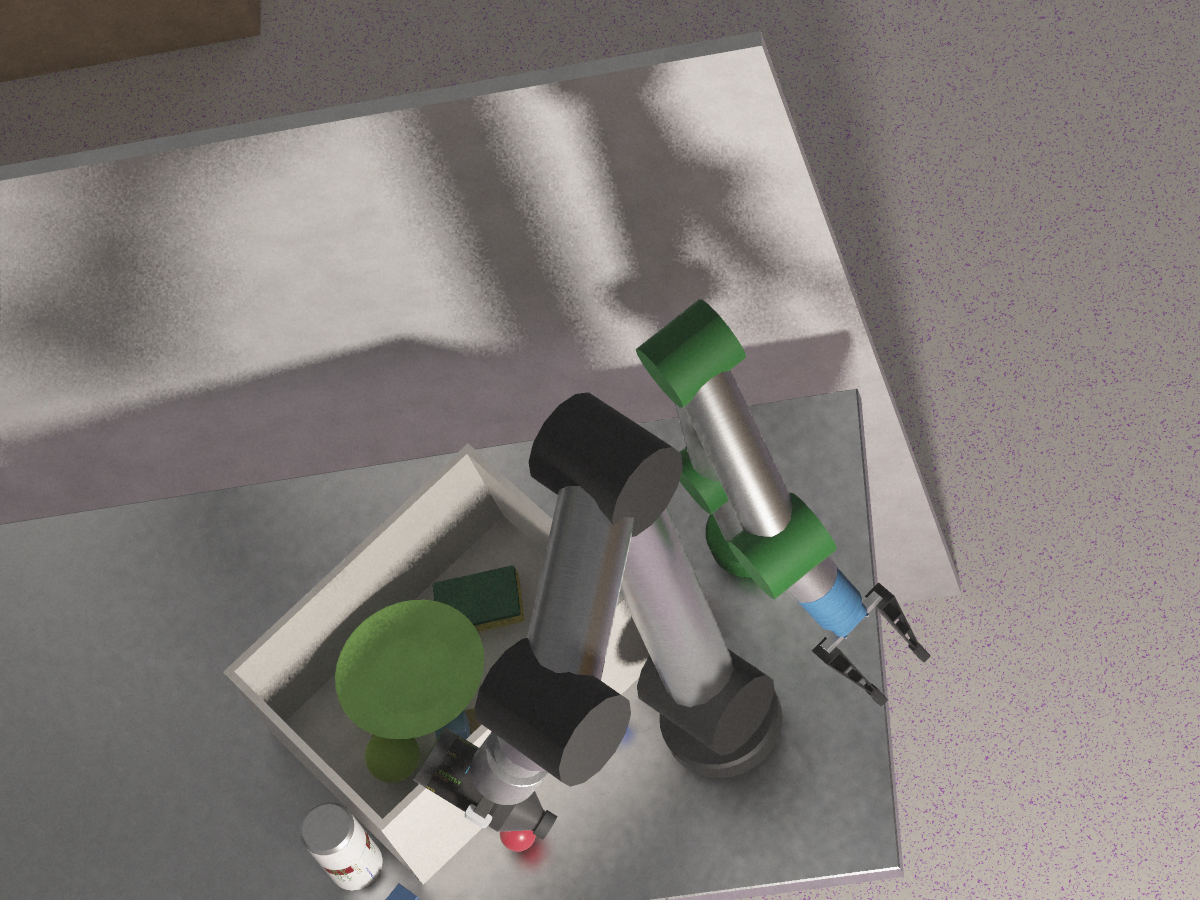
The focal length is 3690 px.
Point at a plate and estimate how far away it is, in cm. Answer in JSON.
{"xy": [409, 669], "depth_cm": 440.1}
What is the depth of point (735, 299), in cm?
453.6
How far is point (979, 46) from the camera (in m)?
5.703
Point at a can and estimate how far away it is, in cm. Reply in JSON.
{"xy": [341, 846], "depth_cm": 426.6}
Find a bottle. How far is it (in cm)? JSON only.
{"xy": [462, 791], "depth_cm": 395.6}
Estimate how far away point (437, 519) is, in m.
4.457
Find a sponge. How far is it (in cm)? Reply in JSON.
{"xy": [484, 597], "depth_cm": 448.1}
